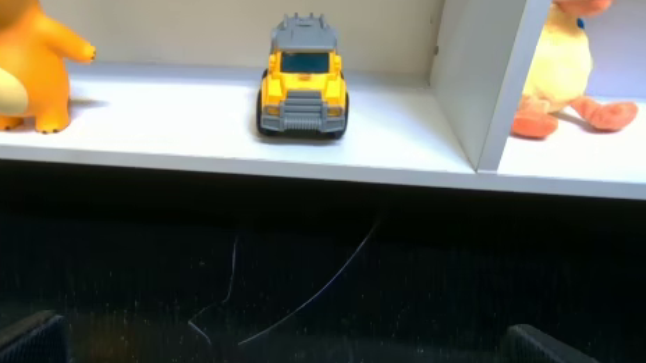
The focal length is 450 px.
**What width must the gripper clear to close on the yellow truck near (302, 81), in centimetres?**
Around 5.3 cm.

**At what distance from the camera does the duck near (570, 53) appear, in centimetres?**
Around 32.0 cm.

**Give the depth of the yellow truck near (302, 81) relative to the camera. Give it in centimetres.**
Around 29.0 cm.

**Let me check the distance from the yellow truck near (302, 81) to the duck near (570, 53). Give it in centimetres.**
Around 19.9 cm.

